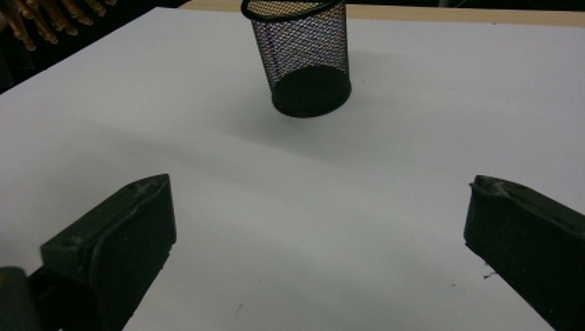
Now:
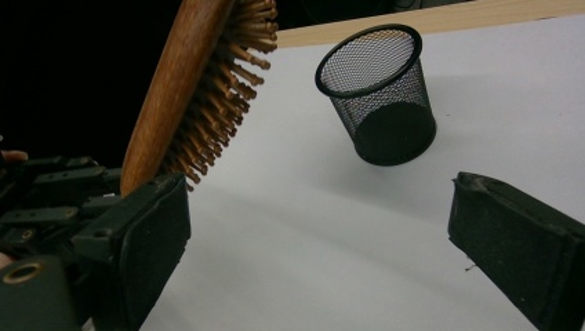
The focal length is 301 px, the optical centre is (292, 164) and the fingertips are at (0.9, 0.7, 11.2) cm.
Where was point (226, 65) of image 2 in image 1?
out of view
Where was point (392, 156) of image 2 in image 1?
[307, 109]
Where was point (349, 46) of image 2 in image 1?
out of view
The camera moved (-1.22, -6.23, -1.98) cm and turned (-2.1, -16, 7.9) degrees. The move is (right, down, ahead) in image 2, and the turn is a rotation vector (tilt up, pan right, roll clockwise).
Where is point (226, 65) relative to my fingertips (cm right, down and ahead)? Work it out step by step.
Same point in image 1: out of view, so can't triangulate
Depth ~ 15.7 cm
Right of the camera = (x - centre x) * depth / focal length = (226 - 292) * 15.7 / 301 = -3.4 cm
Down from the camera = (y - centre y) * depth / focal length = (65 - 164) * 15.7 / 301 = -5.2 cm
Offset = (right, down, depth) - fingertips = (-3.4, -5.2, 15.7) - (0.9, 0.7, 11.2) = (-4.3, -5.9, 4.5) cm
Between the fingers? no
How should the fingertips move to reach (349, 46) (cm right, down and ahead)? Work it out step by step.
Same point in image 1: out of view, so can't triangulate
Depth ~ 27.9 cm
Right of the camera ~ 5.4 cm
Down from the camera ~ -11.1 cm
Offset = (right, down, depth) - fingertips = (5.4, -11.1, 27.9) - (0.9, 0.7, 11.2) = (4.5, -11.8, 16.7) cm
Between the fingers? no
